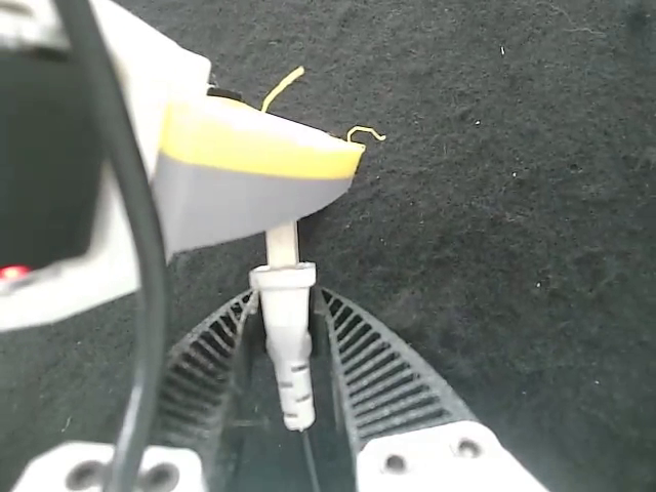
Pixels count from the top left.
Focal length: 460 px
the surface at (230, 122) vs the white two-prong plug at (287, 349) nearer camera: The surface at (230, 122).
the surface at (549, 168) range from camera: 0.189m.
farther object (the surface at (104, 112) | the surface at (582, 98)): The surface at (582, 98).
nearer of the surface at (397, 178) and the surface at (63, 130): The surface at (63, 130).
the white two-prong plug at (287, 349)–the surface at (63, 130) distance: 0.074m.
